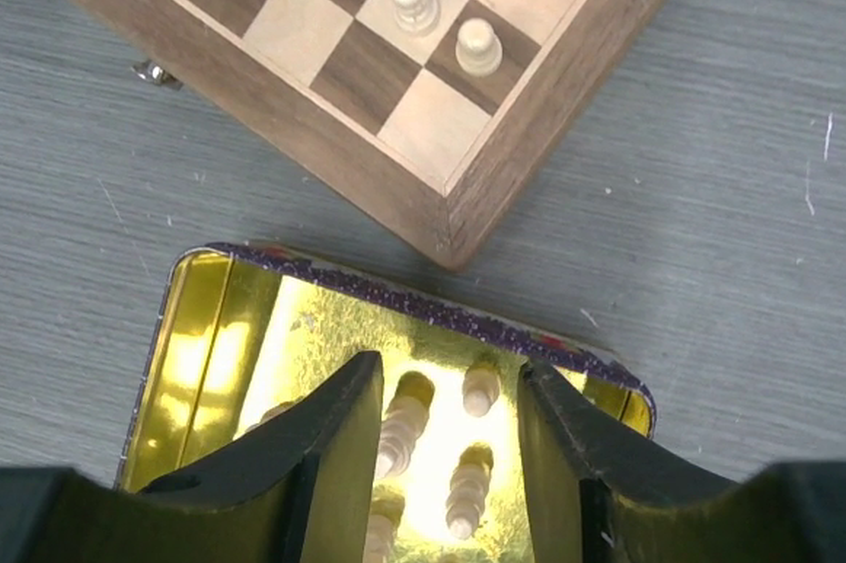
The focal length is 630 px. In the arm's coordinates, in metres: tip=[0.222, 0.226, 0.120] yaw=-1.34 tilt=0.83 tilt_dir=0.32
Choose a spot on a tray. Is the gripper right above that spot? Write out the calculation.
Tray: at (198, 358)
Going straight down, the gripper lands at: (465, 340)
Offset right in the picture: about -0.111 m
Offset up in the picture: about -0.014 m
Picture right, in the arm's axes = (cos(yaw), sin(yaw)) = (cos(-1.34), sin(-1.34)) = (0.229, -0.973)
Picture up, in the arm's axes = (-sin(yaw), cos(yaw)) = (0.973, 0.229)
Move = offset right * picture right + offset up * picture up = -0.111 * (0.229, -0.973) + (-0.014) * (0.973, 0.229) = (-0.039, 0.105) m
New position = tip + move = (0.222, 0.226) + (-0.039, 0.105) = (0.183, 0.331) m
Distance to move = sqrt((-0.039)^2 + 0.105^2) = 0.112 m
Lined up (within 0.02 m)? 0.112 >= 0.02, so no
